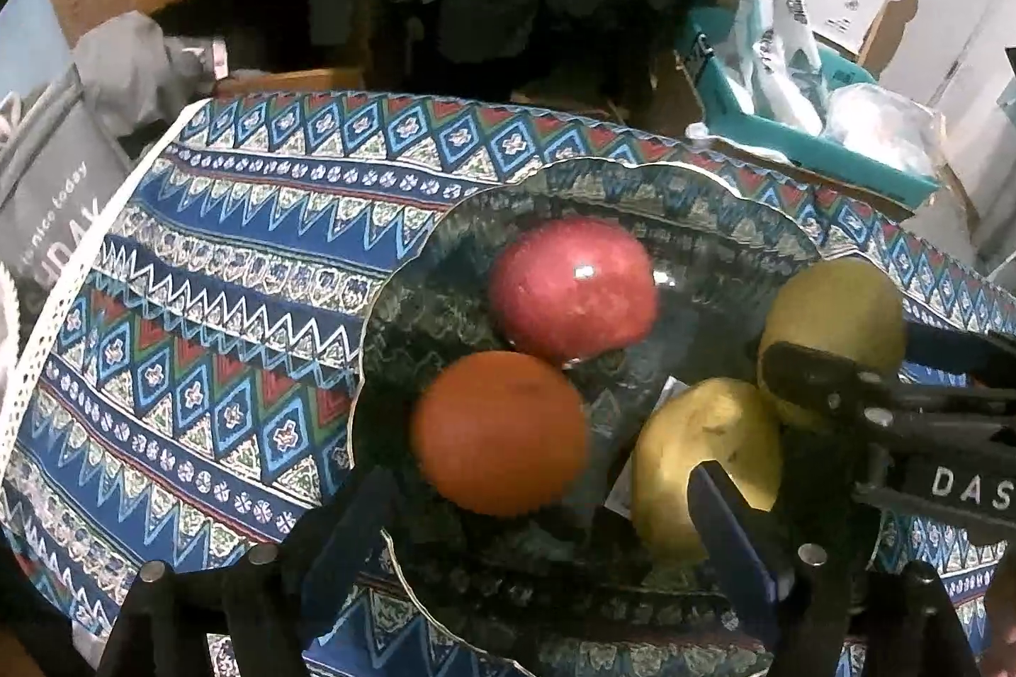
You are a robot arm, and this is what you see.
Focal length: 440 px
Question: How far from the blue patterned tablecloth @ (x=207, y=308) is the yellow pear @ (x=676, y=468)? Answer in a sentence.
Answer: The Euclidean distance from the yellow pear to the blue patterned tablecloth measures 0.266 metres.

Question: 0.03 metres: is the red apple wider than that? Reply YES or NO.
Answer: YES

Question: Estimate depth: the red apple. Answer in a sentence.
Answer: The distance between the lens and the red apple is 0.164 metres.

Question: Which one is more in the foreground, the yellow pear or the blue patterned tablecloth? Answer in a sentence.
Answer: Of the blue patterned tablecloth and the yellow pear, the one nearer the lens is the yellow pear.

